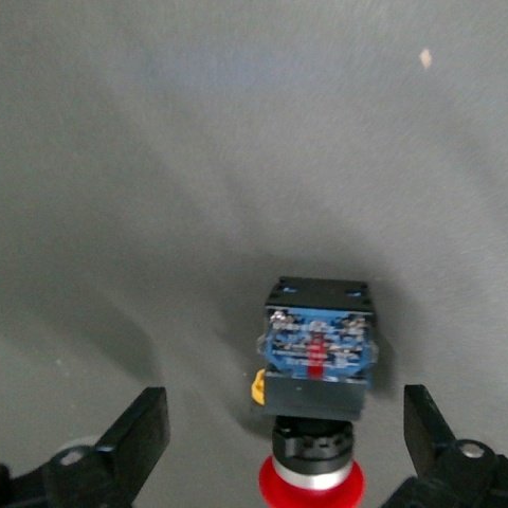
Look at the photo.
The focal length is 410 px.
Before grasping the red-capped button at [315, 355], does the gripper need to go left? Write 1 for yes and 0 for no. 0
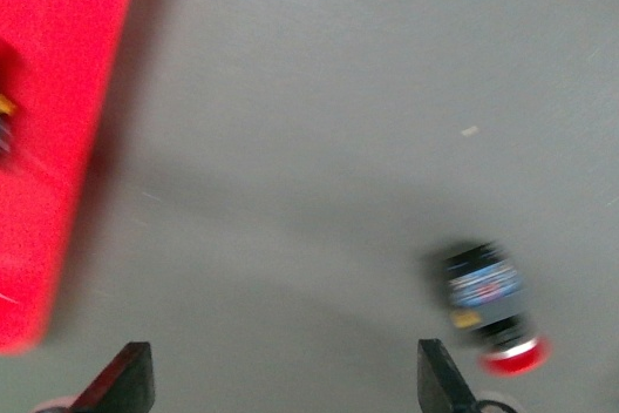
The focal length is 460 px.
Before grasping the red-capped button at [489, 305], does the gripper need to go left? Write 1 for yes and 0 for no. 0
